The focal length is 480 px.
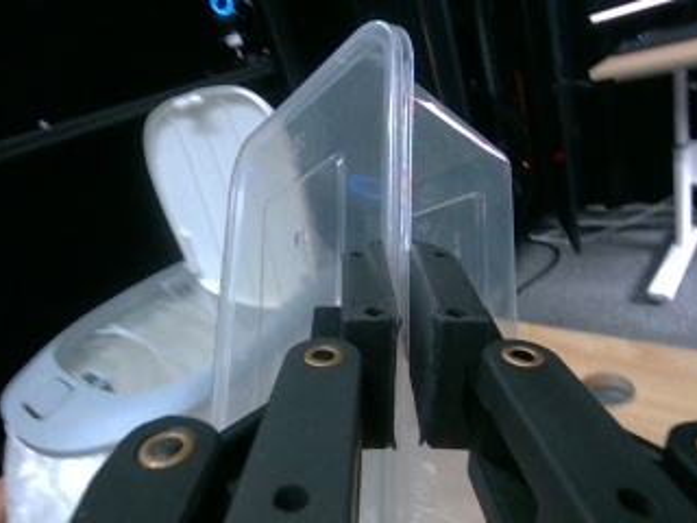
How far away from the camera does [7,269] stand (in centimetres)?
108.6

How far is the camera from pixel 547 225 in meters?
2.173

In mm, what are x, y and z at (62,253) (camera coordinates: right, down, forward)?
(-709, -19, 1165)

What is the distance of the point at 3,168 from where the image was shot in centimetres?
106.5

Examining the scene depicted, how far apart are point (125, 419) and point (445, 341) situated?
0.705 ft

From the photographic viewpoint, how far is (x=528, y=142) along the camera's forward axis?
81.87 inches

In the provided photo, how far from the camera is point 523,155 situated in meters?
2.117

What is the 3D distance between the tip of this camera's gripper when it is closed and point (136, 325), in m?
0.311

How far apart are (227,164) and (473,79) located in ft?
6.564

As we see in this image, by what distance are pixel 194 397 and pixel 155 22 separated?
1.389 meters

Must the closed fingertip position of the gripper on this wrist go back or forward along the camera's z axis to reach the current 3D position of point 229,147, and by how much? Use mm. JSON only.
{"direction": "forward", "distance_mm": 201}

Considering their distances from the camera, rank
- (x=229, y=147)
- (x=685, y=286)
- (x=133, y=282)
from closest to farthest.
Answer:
1. (x=229, y=147)
2. (x=133, y=282)
3. (x=685, y=286)

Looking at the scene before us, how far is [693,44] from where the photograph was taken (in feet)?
3.980

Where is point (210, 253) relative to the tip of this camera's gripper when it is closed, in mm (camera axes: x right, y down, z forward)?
(-120, -13, 270)

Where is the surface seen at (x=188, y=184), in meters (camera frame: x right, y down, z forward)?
(-0.123, -0.059, 0.362)

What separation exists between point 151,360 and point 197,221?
0.368ft

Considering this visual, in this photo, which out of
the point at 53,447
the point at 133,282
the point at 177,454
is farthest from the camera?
the point at 133,282

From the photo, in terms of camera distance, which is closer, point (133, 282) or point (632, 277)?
point (133, 282)

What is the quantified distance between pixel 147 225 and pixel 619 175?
74.47 inches

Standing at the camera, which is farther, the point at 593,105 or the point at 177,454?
the point at 593,105

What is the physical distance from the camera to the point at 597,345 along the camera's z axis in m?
0.528

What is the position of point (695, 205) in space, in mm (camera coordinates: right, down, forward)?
(1320, -211, 1788)

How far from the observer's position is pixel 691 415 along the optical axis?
415 millimetres

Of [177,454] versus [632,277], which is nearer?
[177,454]

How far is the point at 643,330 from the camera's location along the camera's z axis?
1.409 meters

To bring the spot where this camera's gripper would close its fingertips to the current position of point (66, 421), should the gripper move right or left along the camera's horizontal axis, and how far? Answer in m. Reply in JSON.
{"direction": "left", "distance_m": 0.151}

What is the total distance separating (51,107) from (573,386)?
4.498ft
